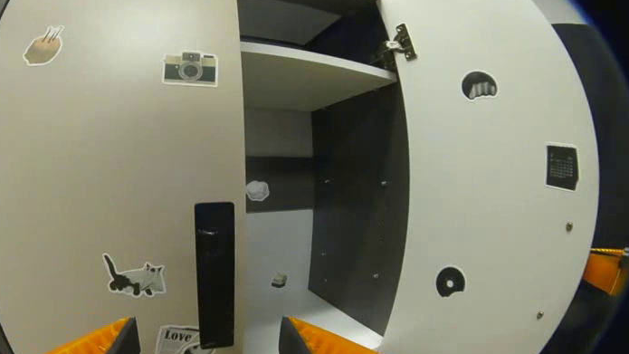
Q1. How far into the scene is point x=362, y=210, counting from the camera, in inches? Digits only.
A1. 18.6

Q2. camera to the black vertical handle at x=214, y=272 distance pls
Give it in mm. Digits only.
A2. 191

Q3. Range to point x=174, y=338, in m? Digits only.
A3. 0.208

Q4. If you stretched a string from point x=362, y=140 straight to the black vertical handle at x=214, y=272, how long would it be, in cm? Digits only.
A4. 34.8

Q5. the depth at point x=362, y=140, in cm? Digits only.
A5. 46.9

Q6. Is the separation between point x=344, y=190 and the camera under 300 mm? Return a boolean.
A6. false

